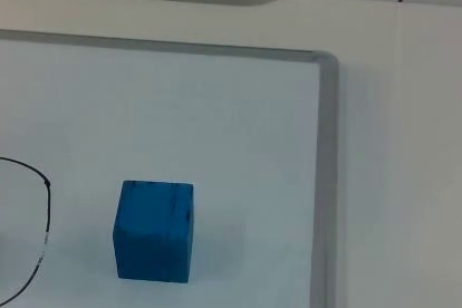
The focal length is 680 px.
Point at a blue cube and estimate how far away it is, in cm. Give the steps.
Pixel: (153, 229)
Opposite edges: (150, 279), (155, 182)
Size in pixels = √((155 − 150)² + (279 − 182)²) = 97 px
Real size ≈ 6.6 cm
Distance from the camera = focal length × real size / size in pixels = 680 × 6.6 / 97 = 46.3 cm
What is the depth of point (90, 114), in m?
0.587
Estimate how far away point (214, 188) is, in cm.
52.5
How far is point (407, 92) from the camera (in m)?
0.601
